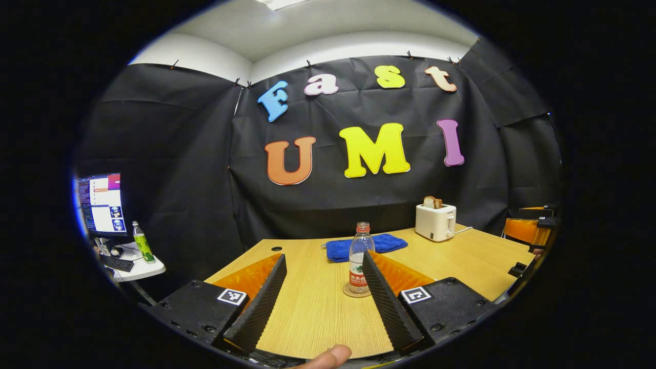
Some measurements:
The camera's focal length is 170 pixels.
Q1. The white toaster at pixel <435, 221> — depth? Give it in centimetres. Round it.
A1. 52 centimetres

Q2. I'm trying to figure out if the round coaster at pixel <355, 292> or the wooden table at pixel <318, 312> is closer to the camera. Which?
A2. the wooden table

Q3. Need depth of point <354, 76> from the camera. Give it in centimetres. Round it.
A3. 82 centimetres

